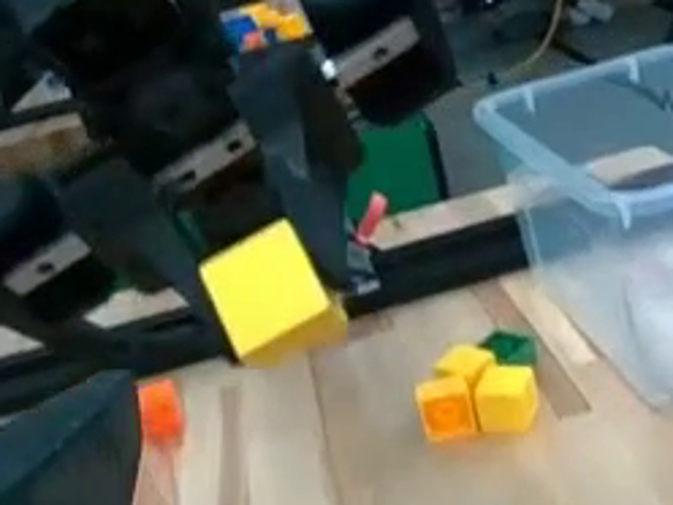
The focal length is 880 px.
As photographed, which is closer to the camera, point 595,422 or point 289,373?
point 595,422

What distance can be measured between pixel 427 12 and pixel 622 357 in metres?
0.323

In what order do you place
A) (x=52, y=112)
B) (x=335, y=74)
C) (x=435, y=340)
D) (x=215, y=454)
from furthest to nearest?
(x=52, y=112) > (x=435, y=340) > (x=215, y=454) > (x=335, y=74)

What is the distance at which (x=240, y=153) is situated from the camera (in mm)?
304

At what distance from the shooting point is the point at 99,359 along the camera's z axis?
721 millimetres

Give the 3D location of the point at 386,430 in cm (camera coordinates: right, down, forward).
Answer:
(3.3, 11.6, 57.6)

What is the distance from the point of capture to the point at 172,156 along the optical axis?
304mm

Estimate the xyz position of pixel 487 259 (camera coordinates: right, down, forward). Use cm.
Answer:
(12.6, 0.6, 73.4)

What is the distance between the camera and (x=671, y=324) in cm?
49.8

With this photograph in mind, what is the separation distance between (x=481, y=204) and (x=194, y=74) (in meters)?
0.585

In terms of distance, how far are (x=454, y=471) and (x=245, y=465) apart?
0.143 meters

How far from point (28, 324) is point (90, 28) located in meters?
0.113

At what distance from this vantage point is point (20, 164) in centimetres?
179.7

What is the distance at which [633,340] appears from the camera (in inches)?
20.02

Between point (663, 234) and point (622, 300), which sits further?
point (622, 300)

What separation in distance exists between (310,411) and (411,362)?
3.28 inches

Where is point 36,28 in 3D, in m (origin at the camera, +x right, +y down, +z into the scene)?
(-0.089, -0.066, 0.265)

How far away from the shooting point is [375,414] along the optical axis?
0.595 metres

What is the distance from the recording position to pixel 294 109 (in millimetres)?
277

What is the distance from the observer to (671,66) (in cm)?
67.0

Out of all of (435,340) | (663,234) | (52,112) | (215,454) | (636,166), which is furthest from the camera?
(52,112)

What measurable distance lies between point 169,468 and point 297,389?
10.8cm

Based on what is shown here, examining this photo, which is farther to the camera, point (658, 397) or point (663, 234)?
point (658, 397)
